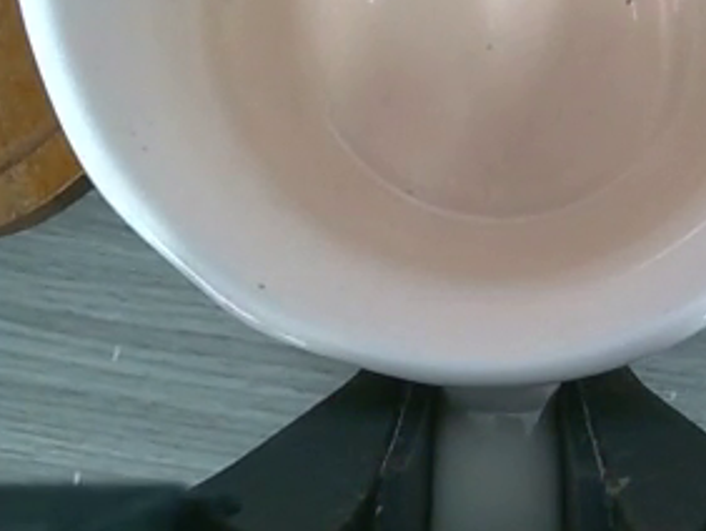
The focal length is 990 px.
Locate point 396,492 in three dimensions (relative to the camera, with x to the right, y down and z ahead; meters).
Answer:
(0.004, 0.018, 0.082)

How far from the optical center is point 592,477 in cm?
8.2

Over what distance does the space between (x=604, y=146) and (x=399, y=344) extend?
0.051 metres

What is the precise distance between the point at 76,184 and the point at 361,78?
0.097m

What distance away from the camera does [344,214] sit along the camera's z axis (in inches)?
4.79

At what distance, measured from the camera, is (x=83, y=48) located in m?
0.099

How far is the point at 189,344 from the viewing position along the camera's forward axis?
0.216m

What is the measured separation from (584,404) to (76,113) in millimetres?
57

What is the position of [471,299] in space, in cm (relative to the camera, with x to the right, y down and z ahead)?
(1.2, 0.3, 10.2)

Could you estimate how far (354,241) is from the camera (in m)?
0.117

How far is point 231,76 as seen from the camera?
0.399ft

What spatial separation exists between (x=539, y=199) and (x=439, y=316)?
1.55 inches

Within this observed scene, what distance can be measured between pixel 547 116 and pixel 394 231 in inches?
1.06

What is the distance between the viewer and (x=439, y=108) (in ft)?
0.430

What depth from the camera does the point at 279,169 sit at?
121 mm

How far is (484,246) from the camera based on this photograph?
4.85 inches

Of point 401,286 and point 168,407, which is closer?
point 401,286

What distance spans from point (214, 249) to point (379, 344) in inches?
0.72

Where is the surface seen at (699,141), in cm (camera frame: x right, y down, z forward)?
(4.3, -1.5, 11.8)

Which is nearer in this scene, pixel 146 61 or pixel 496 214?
pixel 146 61

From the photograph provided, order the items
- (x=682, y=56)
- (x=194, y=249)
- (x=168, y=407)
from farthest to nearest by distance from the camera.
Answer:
(x=168, y=407)
(x=682, y=56)
(x=194, y=249)

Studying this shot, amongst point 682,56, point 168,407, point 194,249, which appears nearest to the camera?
point 194,249

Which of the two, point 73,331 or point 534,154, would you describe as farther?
point 73,331
